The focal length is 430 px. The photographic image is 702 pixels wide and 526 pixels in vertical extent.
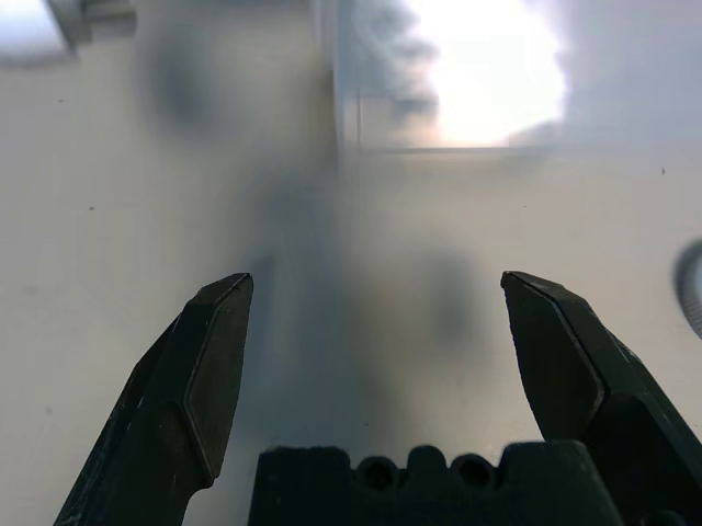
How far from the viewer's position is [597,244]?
203 millimetres

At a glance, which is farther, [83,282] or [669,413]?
[83,282]

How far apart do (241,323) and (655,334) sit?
17.5 centimetres

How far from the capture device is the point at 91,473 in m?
0.063

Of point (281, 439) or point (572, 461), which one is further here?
point (281, 439)

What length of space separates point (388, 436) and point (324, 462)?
4.61 inches

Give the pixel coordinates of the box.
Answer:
(451, 78)

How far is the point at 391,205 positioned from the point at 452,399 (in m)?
0.097

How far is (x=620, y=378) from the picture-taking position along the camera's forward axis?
7.7cm

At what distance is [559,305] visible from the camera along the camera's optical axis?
97 mm

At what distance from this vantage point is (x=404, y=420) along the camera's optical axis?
17.4cm

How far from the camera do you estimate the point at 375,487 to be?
0.063 m

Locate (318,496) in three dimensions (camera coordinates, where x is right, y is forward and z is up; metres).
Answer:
(-0.003, 0.058, -0.032)

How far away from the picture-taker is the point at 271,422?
0.174 meters

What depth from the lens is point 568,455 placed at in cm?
6.1

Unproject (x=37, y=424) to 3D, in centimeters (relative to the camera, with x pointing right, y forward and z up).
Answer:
(-12.5, 17.5, -6.6)

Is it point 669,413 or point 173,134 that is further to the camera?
point 173,134

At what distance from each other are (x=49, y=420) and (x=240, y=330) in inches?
4.82
